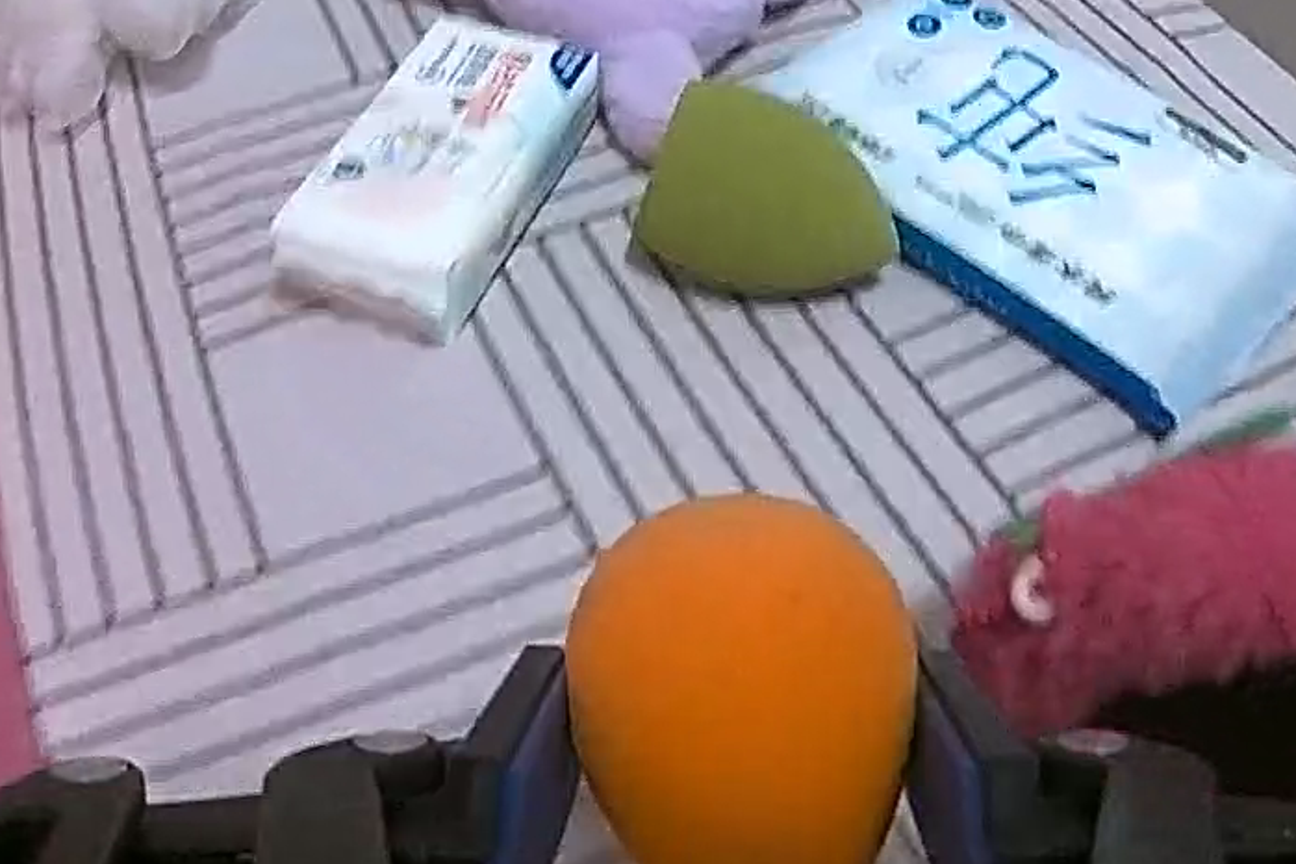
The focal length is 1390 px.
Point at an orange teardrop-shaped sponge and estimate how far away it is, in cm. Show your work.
Position in the image: (742, 718)
Edge pixels: (570, 693), (903, 767)
Apparent span = √((903 - 570)² + (767 - 693)²) = 341 px
Physical span ≈ 3.4 cm
Depth = focal length · physical span / apparent span = 1390 · 3.4 / 341 = 13.9 cm
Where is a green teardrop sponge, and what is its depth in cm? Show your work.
Position in the image: (761, 197)
Edge pixels: (650, 164), (898, 249)
Apparent span = √((898 - 650)² + (249 - 164)²) = 262 px
Physical span ≈ 5.0 cm
Depth = focal length · physical span / apparent span = 1390 · 5.0 / 262 = 26.5 cm
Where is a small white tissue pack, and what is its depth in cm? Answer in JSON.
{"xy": [434, 178], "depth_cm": 27.2}
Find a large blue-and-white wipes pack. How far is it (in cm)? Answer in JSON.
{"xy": [1067, 160], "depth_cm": 28.2}
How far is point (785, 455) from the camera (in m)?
0.251
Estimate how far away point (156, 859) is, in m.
0.087
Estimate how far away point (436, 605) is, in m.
0.228
